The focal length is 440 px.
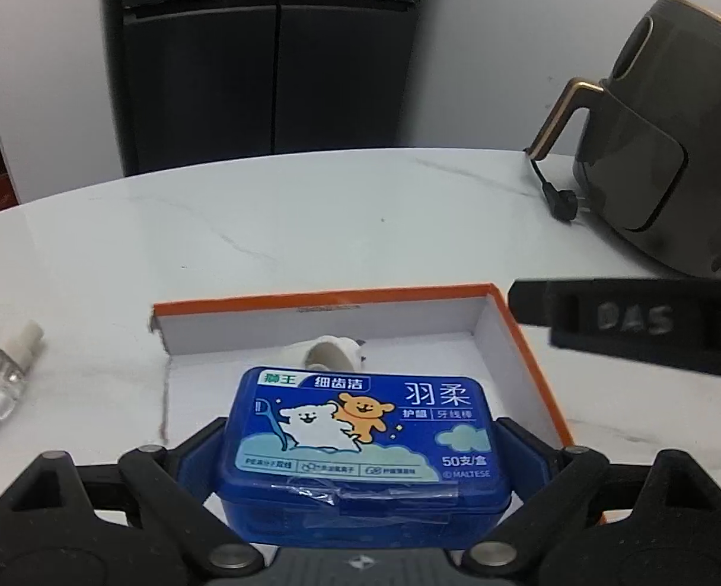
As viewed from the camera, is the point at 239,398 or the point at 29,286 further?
the point at 29,286

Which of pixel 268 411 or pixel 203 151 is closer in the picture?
pixel 268 411

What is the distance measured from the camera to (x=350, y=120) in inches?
51.26

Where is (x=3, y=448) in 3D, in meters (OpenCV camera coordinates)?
(-0.239, 0.098, 0.210)

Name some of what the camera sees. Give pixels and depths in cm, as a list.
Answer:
- open orange-rimmed cardboard box (527, 357): 26.3 cm
- fridge (266, 37): 101.6 cm
- dark air fryer (693, 138): 33.3 cm
- blue floss-pick box (364, 435): 12.2 cm
- marble table (308, 215): 41.2 cm
- white plug adapter (331, 354): 22.9 cm

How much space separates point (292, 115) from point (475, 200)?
912 millimetres

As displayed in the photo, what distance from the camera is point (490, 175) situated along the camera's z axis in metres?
0.52

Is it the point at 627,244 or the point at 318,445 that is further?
the point at 627,244

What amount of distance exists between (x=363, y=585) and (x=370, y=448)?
6.7 centimetres

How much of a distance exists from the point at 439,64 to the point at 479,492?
131.1 cm

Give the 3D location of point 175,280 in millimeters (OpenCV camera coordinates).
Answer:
(-147, -12, 334)

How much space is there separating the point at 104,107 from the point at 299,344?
105.0 cm

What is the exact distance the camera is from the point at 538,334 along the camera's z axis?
1.120ft

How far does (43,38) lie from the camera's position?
0.74 metres

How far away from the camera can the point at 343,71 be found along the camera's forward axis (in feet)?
3.83

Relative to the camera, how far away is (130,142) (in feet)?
3.61

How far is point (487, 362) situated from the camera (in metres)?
0.31

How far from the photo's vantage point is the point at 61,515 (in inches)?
2.30
